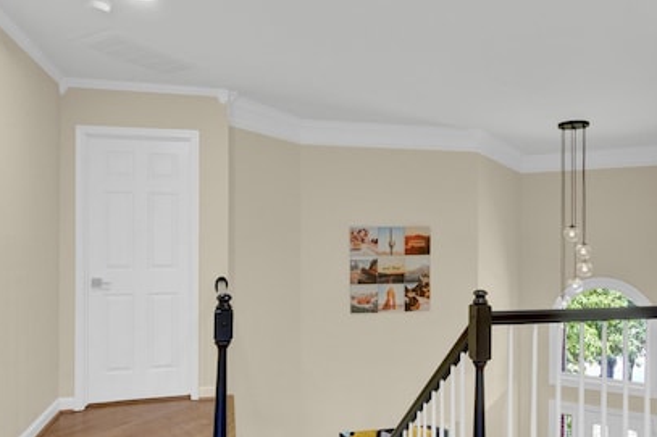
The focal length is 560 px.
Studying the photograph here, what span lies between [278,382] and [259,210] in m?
1.66

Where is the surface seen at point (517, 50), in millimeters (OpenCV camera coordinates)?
(1251, -1107, 3649)

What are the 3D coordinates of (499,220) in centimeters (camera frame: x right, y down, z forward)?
(209, 2, 665)

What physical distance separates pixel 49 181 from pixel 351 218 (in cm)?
282

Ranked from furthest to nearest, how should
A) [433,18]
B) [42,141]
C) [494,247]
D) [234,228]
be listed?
1. [494,247]
2. [234,228]
3. [42,141]
4. [433,18]

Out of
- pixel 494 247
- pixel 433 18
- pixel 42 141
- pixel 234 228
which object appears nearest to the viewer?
pixel 433 18

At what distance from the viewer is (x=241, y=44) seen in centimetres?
368

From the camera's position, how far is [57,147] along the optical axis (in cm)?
428

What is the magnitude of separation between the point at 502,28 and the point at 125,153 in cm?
295

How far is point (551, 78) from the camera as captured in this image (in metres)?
4.17

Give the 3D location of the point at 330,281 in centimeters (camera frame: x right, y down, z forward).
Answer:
(2, 65, 572)

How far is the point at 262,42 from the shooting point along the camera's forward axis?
364 cm

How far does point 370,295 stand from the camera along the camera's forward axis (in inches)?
229

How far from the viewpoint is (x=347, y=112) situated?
17.4 ft

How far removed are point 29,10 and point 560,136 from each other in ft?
16.9

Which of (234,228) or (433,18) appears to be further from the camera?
(234,228)

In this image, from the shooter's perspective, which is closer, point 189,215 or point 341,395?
point 189,215

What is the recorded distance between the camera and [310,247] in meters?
5.66

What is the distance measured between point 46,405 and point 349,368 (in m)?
2.80

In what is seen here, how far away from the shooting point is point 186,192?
454cm

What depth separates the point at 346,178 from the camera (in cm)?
582

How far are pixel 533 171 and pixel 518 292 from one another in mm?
1618

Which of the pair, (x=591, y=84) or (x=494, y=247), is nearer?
(x=591, y=84)
